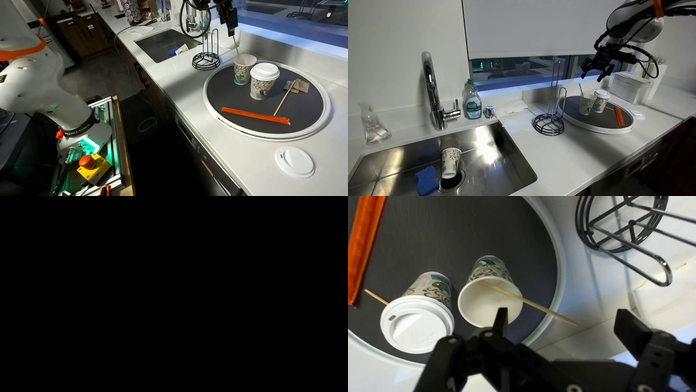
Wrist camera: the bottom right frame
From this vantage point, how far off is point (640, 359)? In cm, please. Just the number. 8.9
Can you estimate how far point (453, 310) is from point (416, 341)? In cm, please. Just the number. 13.4
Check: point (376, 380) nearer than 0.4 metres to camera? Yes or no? no
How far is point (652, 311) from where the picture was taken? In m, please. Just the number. 0.490
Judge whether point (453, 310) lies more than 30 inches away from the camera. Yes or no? no
